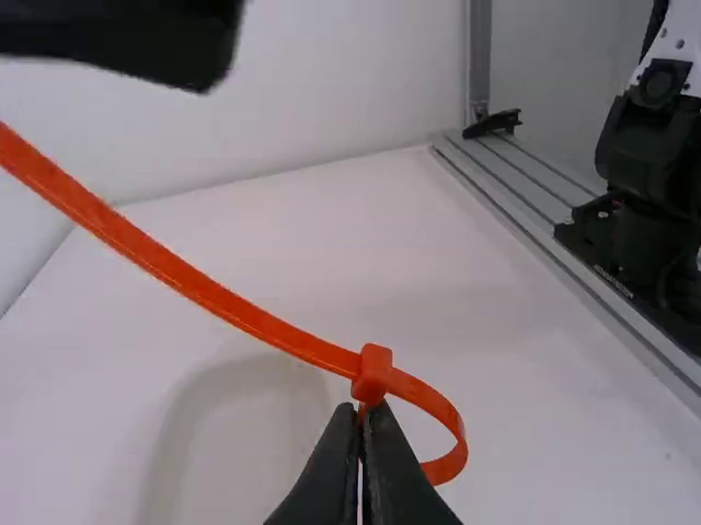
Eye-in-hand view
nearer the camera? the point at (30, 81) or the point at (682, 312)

point at (682, 312)

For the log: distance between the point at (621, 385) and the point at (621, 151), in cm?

18.3

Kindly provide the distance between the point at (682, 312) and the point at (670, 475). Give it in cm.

12.9

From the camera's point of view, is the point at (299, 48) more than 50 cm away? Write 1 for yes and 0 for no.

1

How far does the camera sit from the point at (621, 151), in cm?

31.5

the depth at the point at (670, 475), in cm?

27.8

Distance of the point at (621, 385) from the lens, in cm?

33.8

